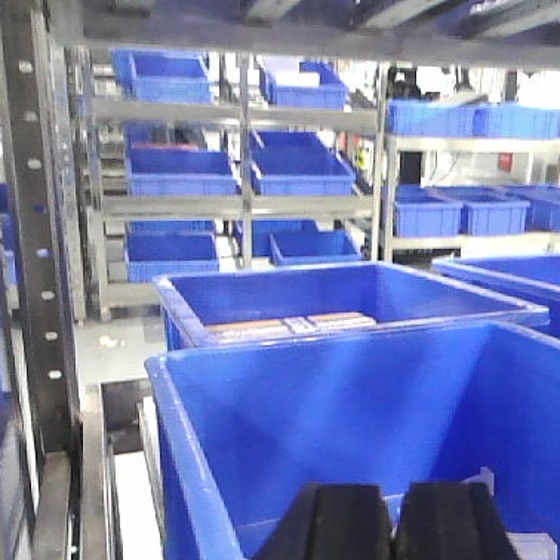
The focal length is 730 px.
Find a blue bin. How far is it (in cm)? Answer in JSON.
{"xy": [394, 295], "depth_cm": 101.7}
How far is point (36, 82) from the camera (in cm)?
77.5
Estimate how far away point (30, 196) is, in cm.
80.1
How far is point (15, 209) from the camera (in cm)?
80.0
